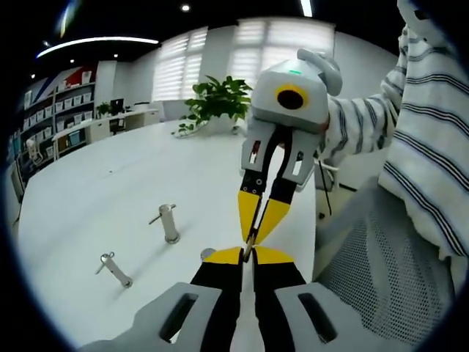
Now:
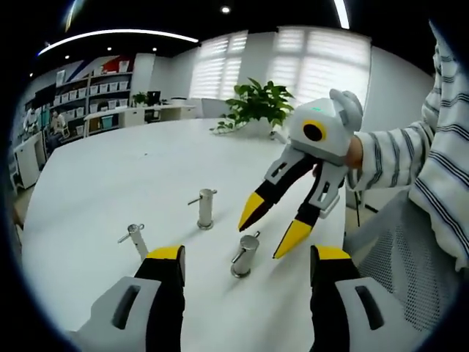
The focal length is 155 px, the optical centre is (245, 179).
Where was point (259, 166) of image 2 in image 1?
[224, 164]
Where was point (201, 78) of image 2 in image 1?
[163, 79]
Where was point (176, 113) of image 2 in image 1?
[140, 119]
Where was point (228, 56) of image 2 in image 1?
[188, 54]
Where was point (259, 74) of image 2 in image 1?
[219, 69]
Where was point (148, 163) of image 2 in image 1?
[113, 180]
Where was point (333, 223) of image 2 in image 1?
[302, 215]
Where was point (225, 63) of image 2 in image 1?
[185, 61]
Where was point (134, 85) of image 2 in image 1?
[97, 95]
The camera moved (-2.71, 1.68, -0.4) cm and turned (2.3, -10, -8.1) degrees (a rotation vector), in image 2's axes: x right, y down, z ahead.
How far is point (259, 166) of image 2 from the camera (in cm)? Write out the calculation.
Same point in image 1: (224, 164)
Lens distortion: small
With the camera's turn undone = (224, 164) rotated by (-2.3, 10, 8.1) degrees = (253, 169)
Shift in x = 253 - 259 = -6 px, too small to triangulate
Depth by eye ≈ 50.4 cm
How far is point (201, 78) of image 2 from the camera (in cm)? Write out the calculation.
Same point in image 1: (163, 79)
Lens distortion: too large to triangulate
Depth by eye ≈ 320.3 cm
